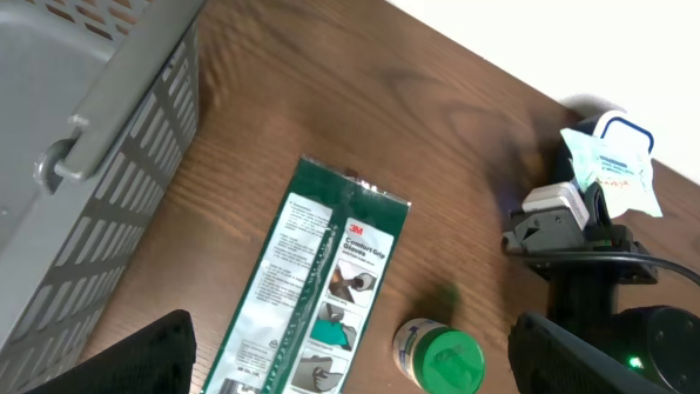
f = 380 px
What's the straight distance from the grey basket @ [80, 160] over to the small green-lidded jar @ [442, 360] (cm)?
33.3 cm.
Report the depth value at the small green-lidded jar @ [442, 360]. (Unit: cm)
35.8 cm.
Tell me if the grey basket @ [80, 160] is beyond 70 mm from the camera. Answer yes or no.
Yes.
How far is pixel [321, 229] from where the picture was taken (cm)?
42.0 cm.
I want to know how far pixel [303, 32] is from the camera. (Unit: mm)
464 mm.
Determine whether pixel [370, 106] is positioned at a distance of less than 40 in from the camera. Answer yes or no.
Yes.
